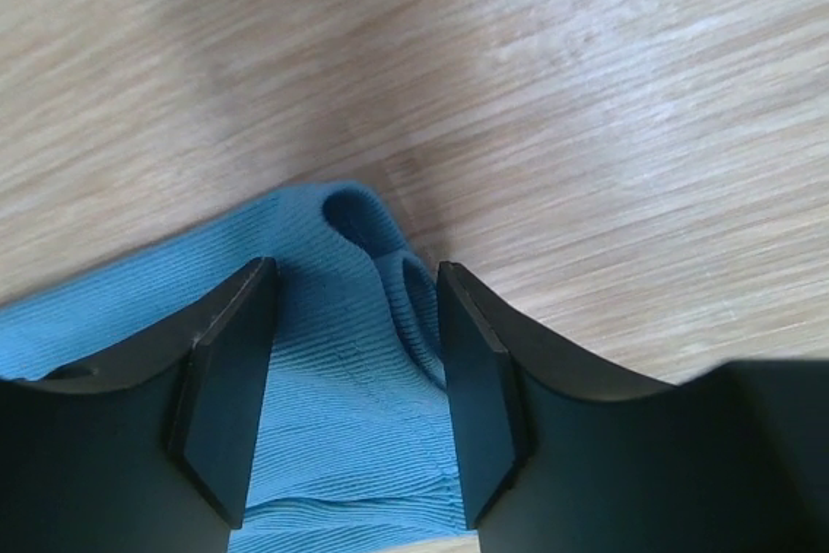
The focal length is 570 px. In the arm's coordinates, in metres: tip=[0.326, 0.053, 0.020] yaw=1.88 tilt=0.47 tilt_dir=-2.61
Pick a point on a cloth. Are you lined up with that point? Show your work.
Cloth: pixel (353, 473)
Where the gripper would land: (353, 275)
Offset right in the picture ≈ -0.001 m
Offset up in the picture ≈ -0.072 m
Picture right, in the arm's axes = (cos(yaw), sin(yaw)) = (cos(1.88), sin(1.88)) = (-0.304, 0.953)
Picture up, in the arm's axes = (-sin(yaw), cos(yaw)) = (-0.953, -0.304)
Move = offset right × picture right + offset up × picture up = -0.001 × (-0.304, 0.953) + (-0.072) × (-0.953, -0.304) = (0.069, 0.021) m
New position = tip + move = (0.326, 0.053) + (0.069, 0.021) = (0.395, 0.074) m
Distance to move = √(0.069² + 0.021²) = 0.072 m
Lined up (within 0.02 m)? 0.072 ≥ 0.02, so no
